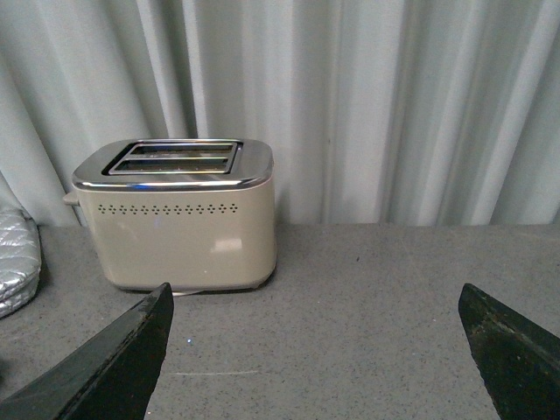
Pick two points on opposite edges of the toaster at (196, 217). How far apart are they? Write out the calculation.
Real span: about 23.6 cm
Endpoints: (86, 217), (274, 217)
Span in the image = 274 - 86 = 188 px
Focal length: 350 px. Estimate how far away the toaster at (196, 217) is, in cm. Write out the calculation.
Depth = focal length * real span / span in the image = 350 * 23.6 / 188 = 43.9 cm
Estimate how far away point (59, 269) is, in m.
0.558
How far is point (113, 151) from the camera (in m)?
0.483
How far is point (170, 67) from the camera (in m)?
0.536
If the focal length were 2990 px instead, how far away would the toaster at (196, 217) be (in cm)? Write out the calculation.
Depth = focal length * real span / span in the image = 2990 * 23.6 / 188 = 375.3 cm
